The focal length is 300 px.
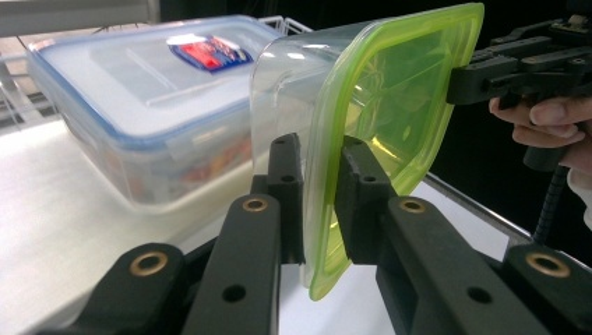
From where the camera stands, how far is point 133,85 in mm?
183

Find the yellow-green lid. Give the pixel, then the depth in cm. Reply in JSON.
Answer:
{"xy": [390, 105], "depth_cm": 18.3}

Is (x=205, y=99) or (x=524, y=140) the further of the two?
(x=524, y=140)

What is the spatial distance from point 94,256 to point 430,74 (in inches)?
8.82

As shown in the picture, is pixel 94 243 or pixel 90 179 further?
pixel 90 179

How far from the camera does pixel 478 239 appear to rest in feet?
1.763

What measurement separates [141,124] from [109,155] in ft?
0.089

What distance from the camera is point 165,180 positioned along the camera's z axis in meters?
0.183

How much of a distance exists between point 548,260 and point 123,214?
0.209 meters

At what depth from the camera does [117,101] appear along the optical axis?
0.171 m

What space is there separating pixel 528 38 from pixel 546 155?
0.328 ft

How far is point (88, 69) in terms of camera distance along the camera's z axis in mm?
185

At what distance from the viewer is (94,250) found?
0.568 ft

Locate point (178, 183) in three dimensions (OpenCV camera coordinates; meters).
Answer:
(-0.075, 0.010, 0.193)

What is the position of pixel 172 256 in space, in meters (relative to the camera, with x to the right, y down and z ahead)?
(-0.026, 0.018, 0.062)

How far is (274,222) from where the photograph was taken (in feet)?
0.230

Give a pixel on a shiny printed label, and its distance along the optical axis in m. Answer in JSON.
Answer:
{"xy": [208, 53], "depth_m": 0.225}

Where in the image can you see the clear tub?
[293, 90]

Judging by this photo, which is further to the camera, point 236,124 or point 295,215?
point 236,124

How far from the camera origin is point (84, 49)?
199 mm
